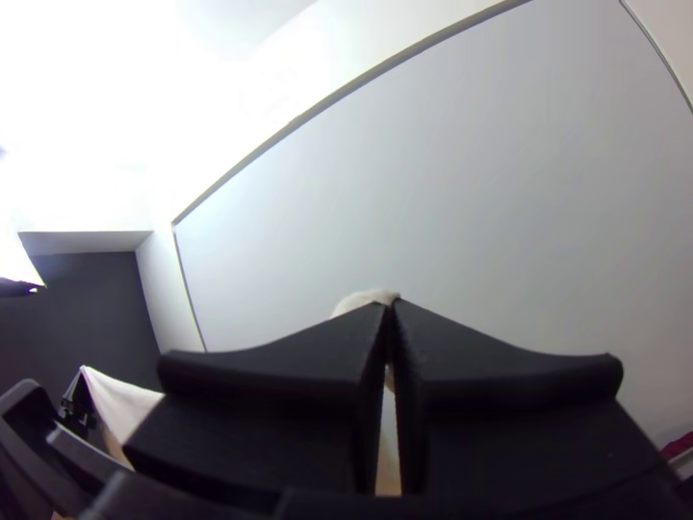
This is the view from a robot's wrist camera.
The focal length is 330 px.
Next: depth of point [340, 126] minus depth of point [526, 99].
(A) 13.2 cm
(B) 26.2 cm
(B)
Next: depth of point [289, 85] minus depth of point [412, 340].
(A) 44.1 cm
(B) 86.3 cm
(B)
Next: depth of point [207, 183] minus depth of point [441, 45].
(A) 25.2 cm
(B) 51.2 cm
(B)
